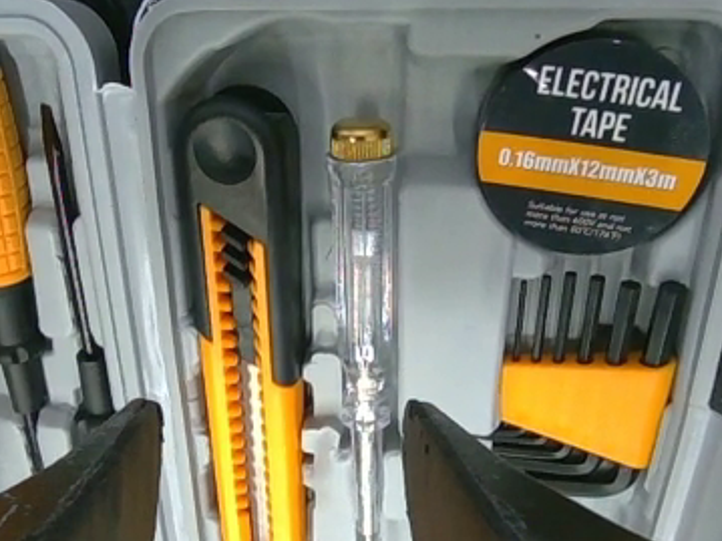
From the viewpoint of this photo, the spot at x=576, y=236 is 16.4 cm away.
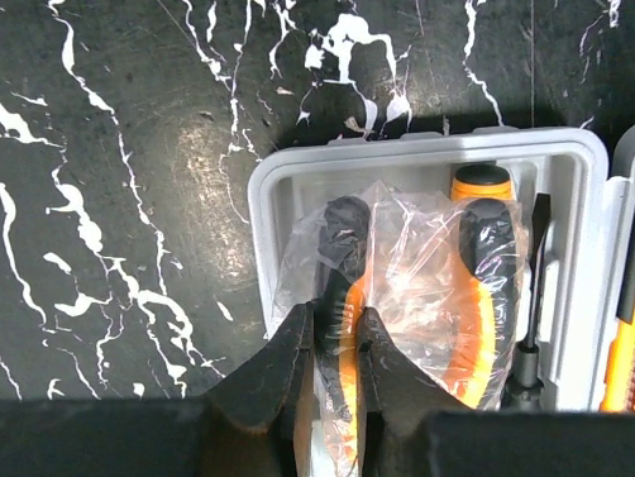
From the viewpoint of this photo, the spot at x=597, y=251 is 17.1 cm away.
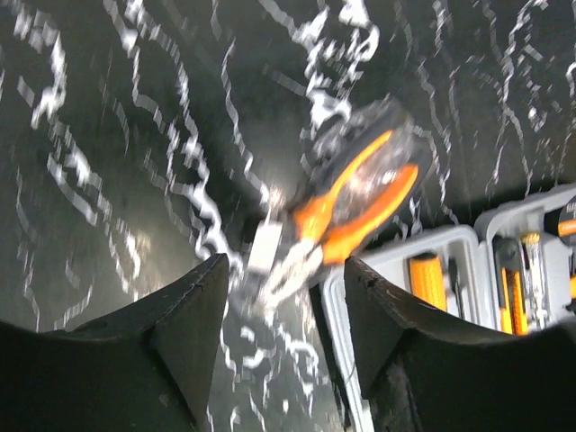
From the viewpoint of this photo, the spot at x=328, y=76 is 23.1 cm away.
